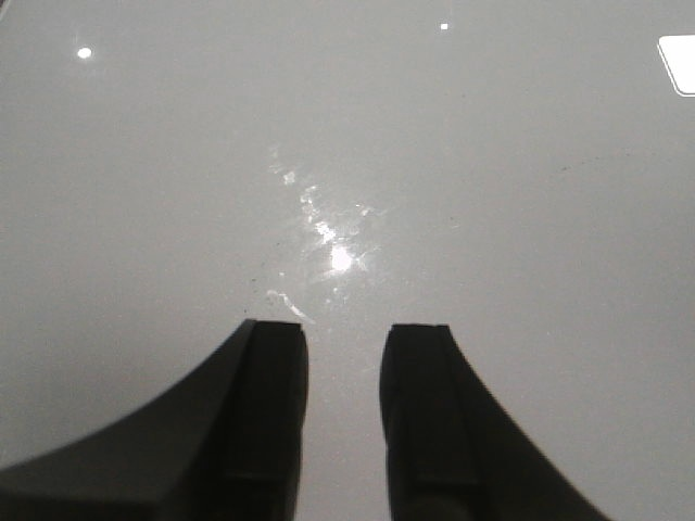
need distance the spot at column 579, row 198 to the spot at column 373, row 23
(Unit: mm)
231 millimetres.
need distance the spot at column 65, row 109 to the spot at column 130, row 237
(Unit: mm)
146 millimetres.
need distance the spot at column 376, row 479 to the spot at column 632, row 333
(Unit: mm)
162 millimetres.
